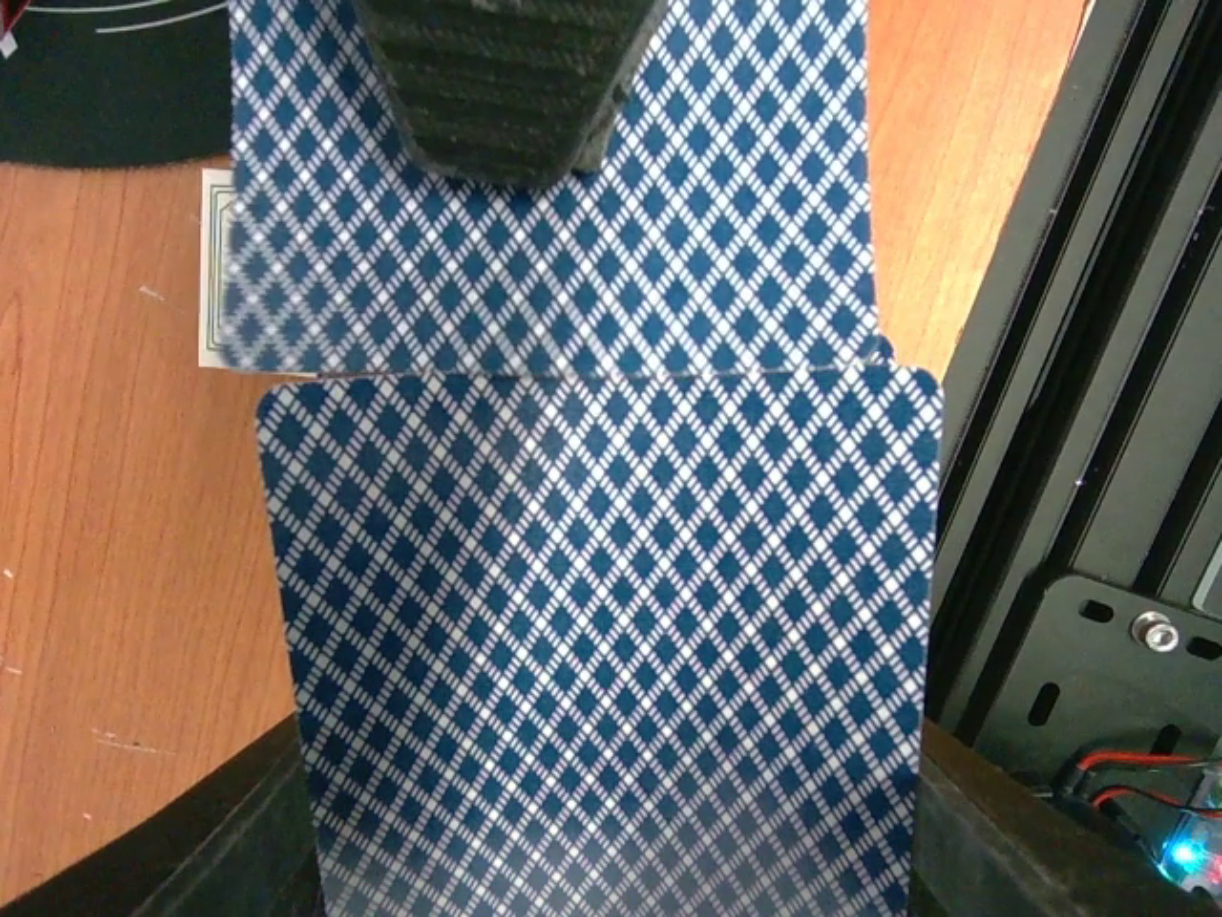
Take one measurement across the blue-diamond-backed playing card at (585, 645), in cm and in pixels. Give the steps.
True span: about 5.9 cm
Opposite edges: (292, 652), (925, 638)
Span in pixels = sqrt((925 - 292)^2 + (652 - 638)^2) = 633 px
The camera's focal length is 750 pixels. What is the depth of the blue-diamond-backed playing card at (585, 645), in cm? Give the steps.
Distance from the camera = focal length * true span / span in pixels = 750 * 5.9 / 633 = 7.0 cm
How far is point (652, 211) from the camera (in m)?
0.067
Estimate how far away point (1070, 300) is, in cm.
25.0
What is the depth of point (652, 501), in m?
0.071
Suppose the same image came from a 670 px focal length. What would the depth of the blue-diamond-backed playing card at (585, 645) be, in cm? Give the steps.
Distance from the camera = focal length * true span / span in pixels = 670 * 5.9 / 633 = 6.2 cm
